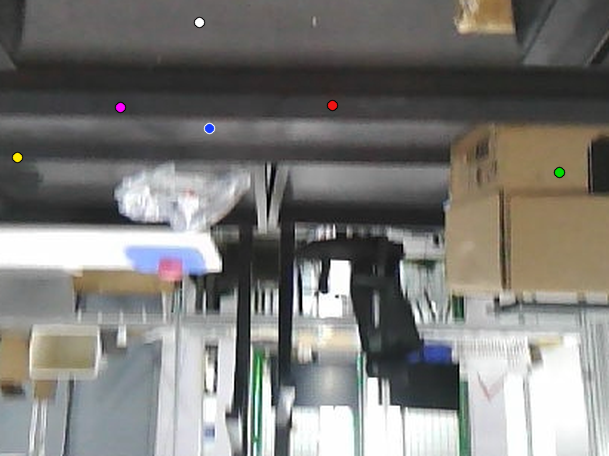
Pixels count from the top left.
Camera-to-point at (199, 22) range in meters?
I'd estimate 0.834m.
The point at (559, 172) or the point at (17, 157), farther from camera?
The point at (17, 157), I'd say.
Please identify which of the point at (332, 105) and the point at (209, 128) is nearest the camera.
The point at (332, 105) is nearer.
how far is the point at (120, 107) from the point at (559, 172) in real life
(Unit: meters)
Straight line: 0.569m.
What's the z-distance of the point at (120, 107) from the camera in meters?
Around 0.916m.
